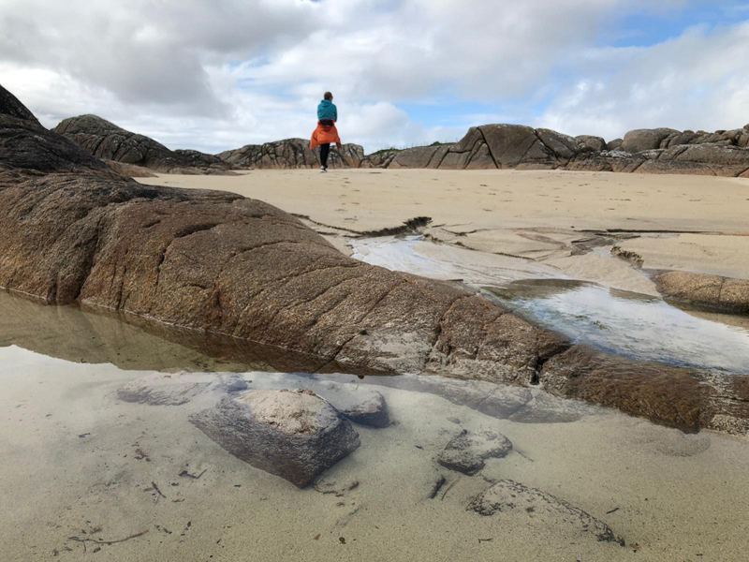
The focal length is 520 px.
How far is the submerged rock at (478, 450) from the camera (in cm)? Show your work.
Edges: (442, 466), (500, 433)
Physical span ≈ 20.8 cm
Span in pixels = √((500 - 442)² + (466 - 433)²) = 67 px
Depth = focal length · physical span / span in pixels = 520 · 20.8 / 67 = 161.4 cm
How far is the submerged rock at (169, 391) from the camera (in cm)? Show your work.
Edges: (116, 389), (211, 389)
Physical span ≈ 37.3 cm
Span in pixels = 211 - 116 = 95 px
Depth = focal length · physical span / span in pixels = 520 · 37.3 / 95 = 204.2 cm
